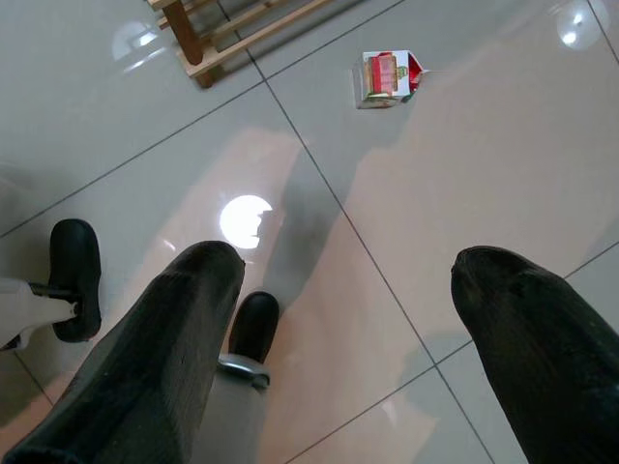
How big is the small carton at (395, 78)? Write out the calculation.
Physical span ≈ 10.8 cm
Edges: (353, 80), (420, 78)
Apparent span = √((420 - 353)² + (80 - 78)²) = 67 px
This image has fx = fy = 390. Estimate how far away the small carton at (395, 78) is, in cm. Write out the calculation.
Depth = focal length × physical span / apparent span = 390 × 10.8 / 67 = 62.9 cm
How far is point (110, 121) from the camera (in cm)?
62.7
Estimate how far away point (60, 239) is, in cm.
63.0
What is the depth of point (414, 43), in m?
0.67
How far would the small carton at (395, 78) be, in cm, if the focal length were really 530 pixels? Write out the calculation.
Depth = focal length × physical span / apparent span = 530 × 10.8 / 67 = 85.4 cm
